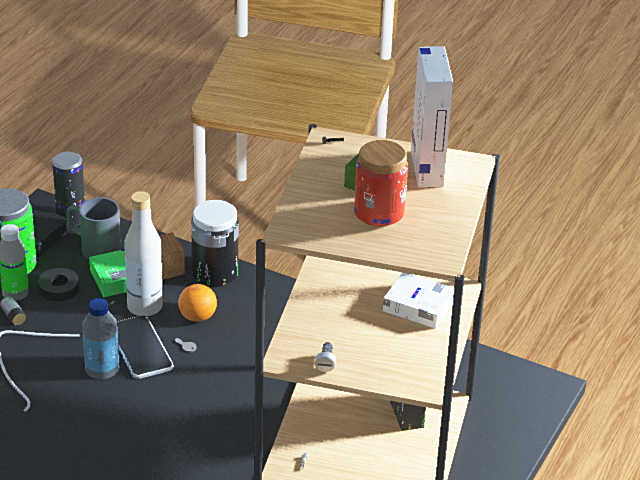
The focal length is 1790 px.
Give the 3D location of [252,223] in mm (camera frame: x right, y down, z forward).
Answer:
(-179, -44, 4751)

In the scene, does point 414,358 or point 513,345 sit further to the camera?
point 513,345

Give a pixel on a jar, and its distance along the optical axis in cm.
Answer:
(381,183), 242.0 cm

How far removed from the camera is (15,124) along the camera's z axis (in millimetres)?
5084

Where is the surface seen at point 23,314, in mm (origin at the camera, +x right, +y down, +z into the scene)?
(-499, 125, 3010)

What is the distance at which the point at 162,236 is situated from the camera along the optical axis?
3.135 m

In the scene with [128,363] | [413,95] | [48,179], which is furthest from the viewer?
[413,95]

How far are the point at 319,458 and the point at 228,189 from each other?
2160 millimetres

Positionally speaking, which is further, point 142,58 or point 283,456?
point 142,58

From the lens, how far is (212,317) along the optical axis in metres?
3.050

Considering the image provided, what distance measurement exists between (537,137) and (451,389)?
8.820ft

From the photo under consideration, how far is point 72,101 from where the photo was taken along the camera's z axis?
518.6cm

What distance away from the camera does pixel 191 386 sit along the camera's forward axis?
9.553ft

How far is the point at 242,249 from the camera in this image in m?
4.662

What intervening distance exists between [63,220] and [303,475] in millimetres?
745

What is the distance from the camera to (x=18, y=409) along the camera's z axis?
112.47 inches

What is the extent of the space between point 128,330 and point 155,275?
0.338 feet

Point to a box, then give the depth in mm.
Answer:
[109,272], 3090 mm

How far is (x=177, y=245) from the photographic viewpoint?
122.67 inches
